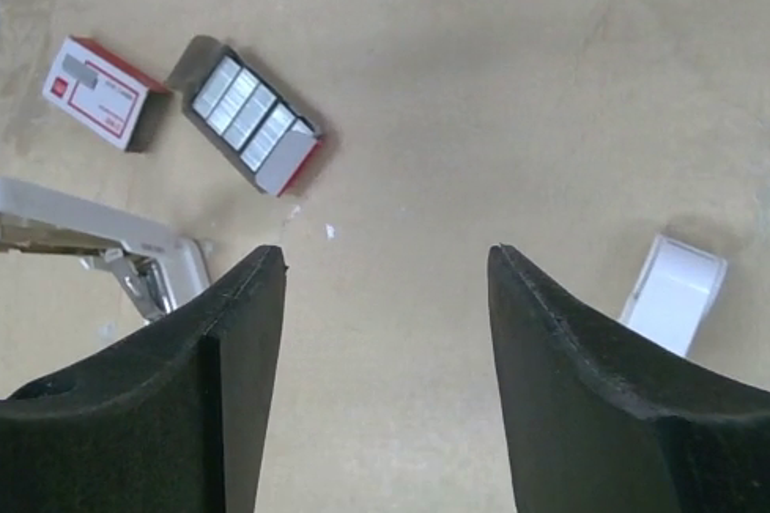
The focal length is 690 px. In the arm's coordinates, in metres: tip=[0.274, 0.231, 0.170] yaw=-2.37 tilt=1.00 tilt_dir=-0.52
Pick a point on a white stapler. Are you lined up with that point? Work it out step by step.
White stapler: pixel (29, 219)
Spot straight below the gripper: (533, 242)
Gap right in the image ≈ -0.176 m
Gap up in the image ≈ 0.010 m
Image right, in the arm's axes = (cos(yaw), sin(yaw)) = (cos(-2.37), sin(-2.37)) = (-0.717, -0.697)
Image up, in the arm's axes = (-sin(yaw), cos(yaw)) = (0.697, -0.717)
Move = gap right × image right + gap up × image up = -0.176 × (-0.717, -0.697) + 0.010 × (0.697, -0.717) = (0.133, 0.116) m
New position = tip + move = (0.274, 0.231) + (0.133, 0.116) = (0.407, 0.347) m
Distance to move = √(0.133² + 0.116²) = 0.176 m
Lined up (within 0.02 m)? 0.176 ≥ 0.02, so no
